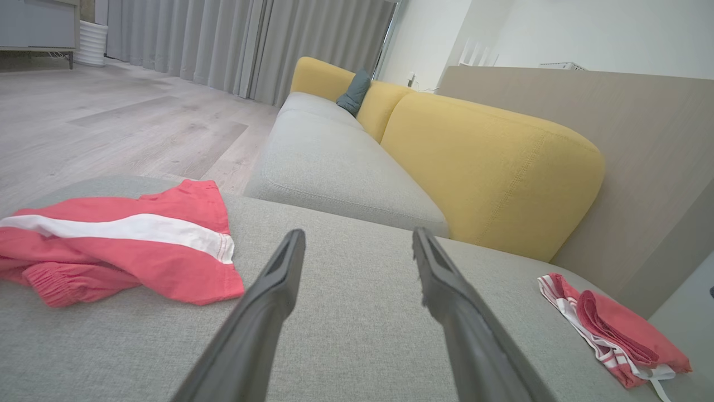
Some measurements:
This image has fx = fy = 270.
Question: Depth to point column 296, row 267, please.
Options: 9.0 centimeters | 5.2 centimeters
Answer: 9.0 centimeters

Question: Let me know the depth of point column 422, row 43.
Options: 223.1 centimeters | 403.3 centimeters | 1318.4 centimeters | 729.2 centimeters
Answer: 223.1 centimeters

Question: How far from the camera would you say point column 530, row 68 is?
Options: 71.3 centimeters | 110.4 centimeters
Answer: 110.4 centimeters

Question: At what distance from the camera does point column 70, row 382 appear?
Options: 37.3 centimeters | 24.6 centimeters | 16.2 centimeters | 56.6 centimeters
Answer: 16.2 centimeters

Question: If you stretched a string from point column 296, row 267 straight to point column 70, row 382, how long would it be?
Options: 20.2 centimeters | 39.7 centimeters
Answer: 20.2 centimeters

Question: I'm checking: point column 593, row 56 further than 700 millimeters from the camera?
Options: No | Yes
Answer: Yes

